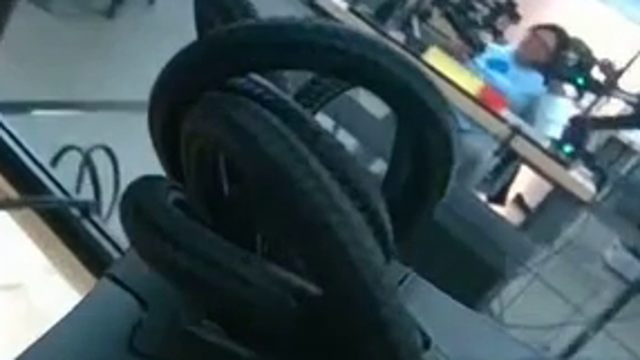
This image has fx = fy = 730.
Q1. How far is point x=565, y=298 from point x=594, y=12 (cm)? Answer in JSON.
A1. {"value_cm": 147.8}

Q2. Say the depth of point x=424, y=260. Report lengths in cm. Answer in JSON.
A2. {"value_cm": 263.4}

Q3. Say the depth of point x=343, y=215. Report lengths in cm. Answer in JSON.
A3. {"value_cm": 7.3}

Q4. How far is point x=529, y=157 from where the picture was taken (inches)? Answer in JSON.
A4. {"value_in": 107.0}

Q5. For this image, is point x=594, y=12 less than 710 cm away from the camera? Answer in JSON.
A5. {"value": true}

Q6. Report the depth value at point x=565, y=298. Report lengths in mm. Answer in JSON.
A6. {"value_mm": 4026}

